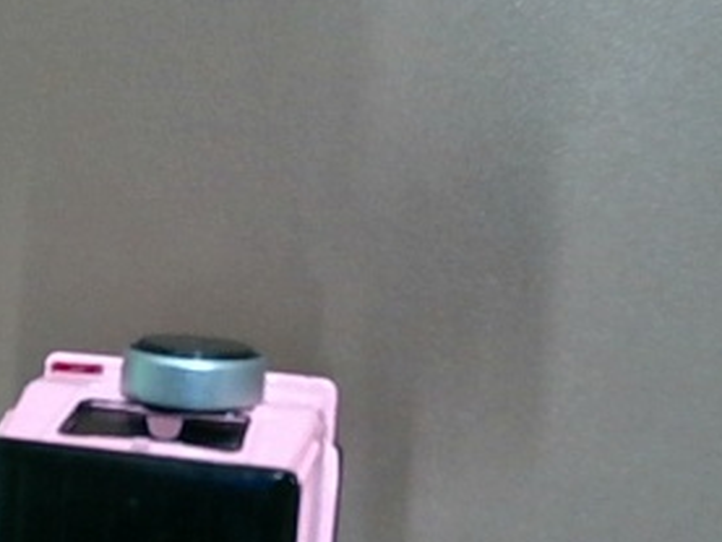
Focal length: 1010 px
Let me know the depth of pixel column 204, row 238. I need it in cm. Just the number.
17.4

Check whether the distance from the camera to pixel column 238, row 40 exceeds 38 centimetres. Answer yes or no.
no

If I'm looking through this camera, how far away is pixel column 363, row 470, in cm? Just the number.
17.7

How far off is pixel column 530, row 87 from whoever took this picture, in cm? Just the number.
17.5

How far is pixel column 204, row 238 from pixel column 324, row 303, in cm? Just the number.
2.4

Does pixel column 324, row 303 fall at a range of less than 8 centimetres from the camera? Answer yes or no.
no

